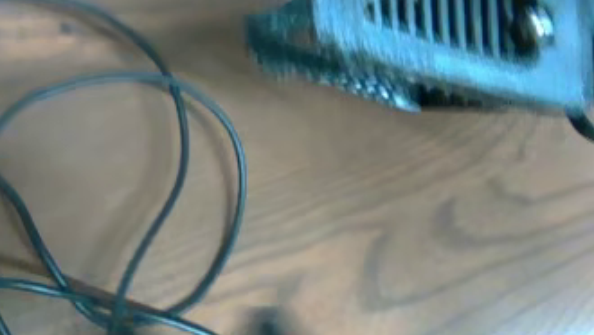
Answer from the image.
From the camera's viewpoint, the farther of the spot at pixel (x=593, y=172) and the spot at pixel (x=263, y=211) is the spot at pixel (x=593, y=172).
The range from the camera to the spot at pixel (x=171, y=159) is 35.2 cm.
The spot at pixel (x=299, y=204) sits 39.0 cm from the camera.
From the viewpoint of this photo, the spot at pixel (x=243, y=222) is 36.1 cm away.
